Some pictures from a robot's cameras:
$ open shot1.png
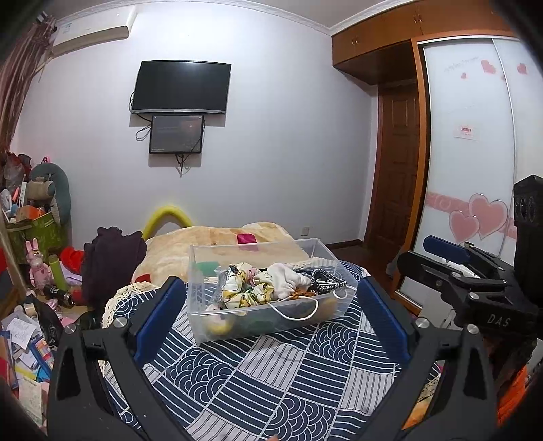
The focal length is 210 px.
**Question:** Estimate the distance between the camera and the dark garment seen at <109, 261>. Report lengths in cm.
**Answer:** approximately 59.0 centimetres

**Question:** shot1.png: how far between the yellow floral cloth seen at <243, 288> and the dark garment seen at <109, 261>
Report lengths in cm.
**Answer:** approximately 64.6 centimetres

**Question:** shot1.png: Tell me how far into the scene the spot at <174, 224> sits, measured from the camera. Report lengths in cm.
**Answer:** approximately 152.5 centimetres

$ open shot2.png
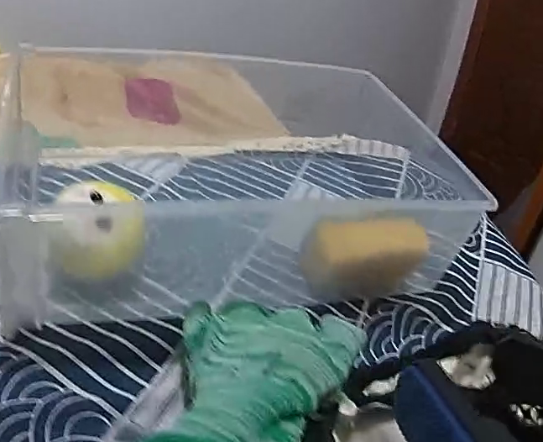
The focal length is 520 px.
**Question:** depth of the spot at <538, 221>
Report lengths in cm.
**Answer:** approximately 137.2 centimetres

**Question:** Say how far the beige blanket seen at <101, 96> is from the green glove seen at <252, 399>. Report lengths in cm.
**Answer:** approximately 23.1 centimetres

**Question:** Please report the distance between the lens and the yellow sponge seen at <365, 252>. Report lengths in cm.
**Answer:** approximately 25.7 centimetres

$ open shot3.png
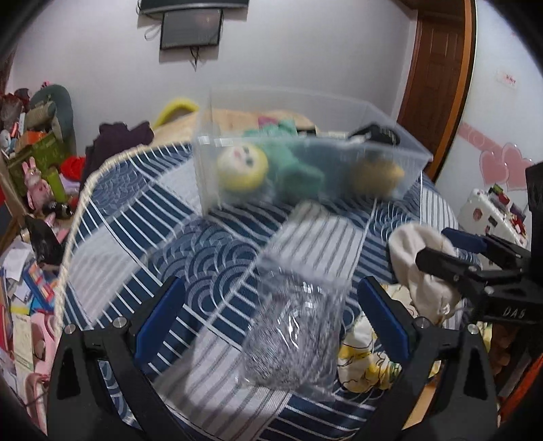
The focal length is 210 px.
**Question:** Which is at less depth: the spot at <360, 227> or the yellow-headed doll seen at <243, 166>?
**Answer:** the yellow-headed doll seen at <243, 166>

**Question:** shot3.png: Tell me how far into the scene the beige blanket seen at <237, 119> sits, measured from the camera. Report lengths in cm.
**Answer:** approximately 27.2 centimetres

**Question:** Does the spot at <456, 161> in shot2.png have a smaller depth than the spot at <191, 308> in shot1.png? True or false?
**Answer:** false

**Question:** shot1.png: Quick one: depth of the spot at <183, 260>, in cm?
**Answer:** approximately 66.5 centimetres

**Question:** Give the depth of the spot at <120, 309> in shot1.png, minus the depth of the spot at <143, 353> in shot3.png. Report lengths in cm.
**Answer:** 20.8 centimetres

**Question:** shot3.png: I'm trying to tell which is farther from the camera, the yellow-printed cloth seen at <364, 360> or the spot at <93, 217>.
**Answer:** the spot at <93, 217>

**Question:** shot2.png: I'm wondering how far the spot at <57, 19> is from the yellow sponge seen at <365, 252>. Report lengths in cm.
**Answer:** approximately 147.2 centimetres

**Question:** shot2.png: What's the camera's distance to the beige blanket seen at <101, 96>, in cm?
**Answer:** approximately 31.3 centimetres

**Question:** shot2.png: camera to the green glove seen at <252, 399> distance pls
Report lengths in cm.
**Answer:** approximately 15.8 centimetres

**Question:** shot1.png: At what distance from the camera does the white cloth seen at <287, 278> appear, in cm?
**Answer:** approximately 29.6 centimetres

